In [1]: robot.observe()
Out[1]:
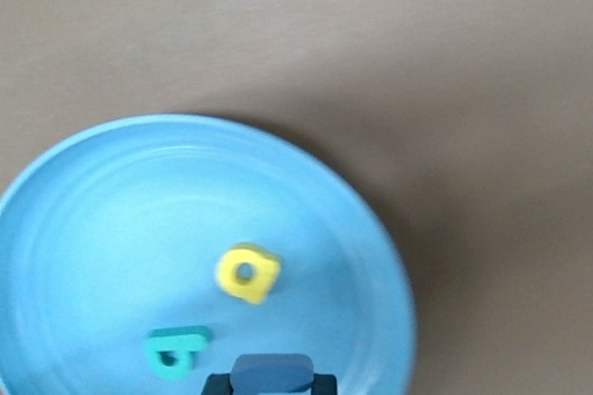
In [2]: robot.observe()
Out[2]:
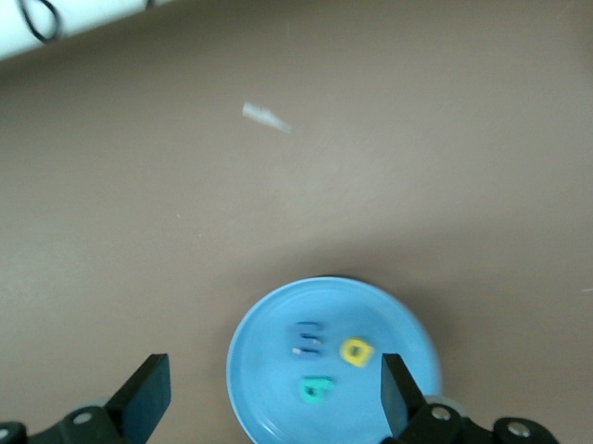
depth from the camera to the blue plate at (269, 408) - 360 millimeters
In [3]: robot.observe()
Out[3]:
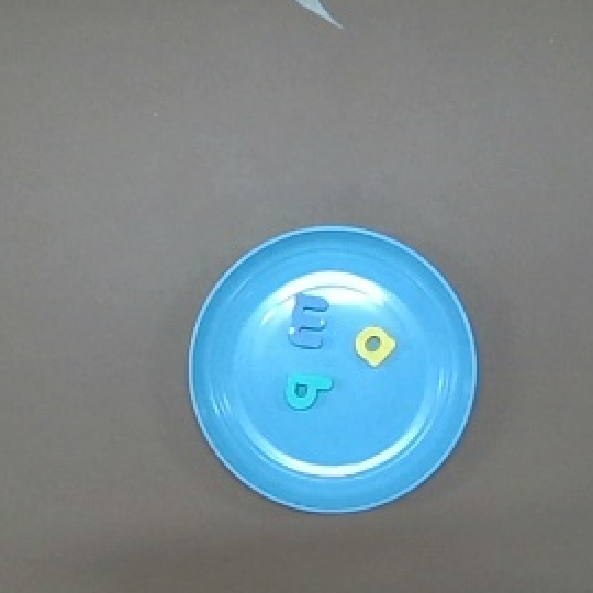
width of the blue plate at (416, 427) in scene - 198 millimeters
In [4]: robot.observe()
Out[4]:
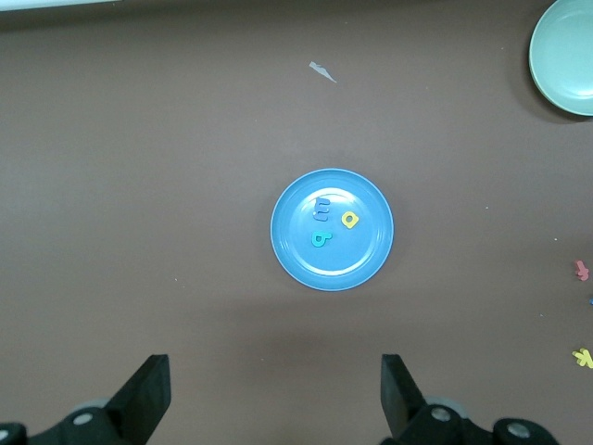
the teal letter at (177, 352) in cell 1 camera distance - 253 millimeters
